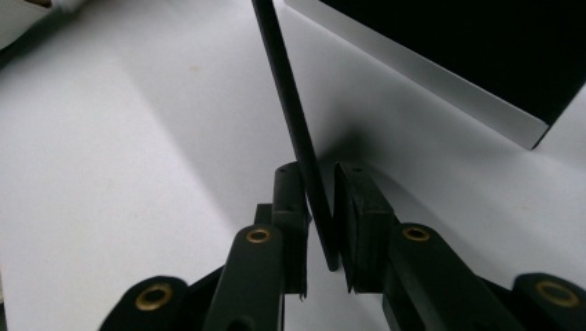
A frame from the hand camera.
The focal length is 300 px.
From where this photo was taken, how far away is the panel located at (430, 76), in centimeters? 12.8 cm
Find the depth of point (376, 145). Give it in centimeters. 13.4 cm
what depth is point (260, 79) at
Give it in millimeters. 170 mm
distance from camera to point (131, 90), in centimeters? 20.1 cm
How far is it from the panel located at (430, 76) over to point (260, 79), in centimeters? 8.8 cm
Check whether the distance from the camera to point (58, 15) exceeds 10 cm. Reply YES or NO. YES
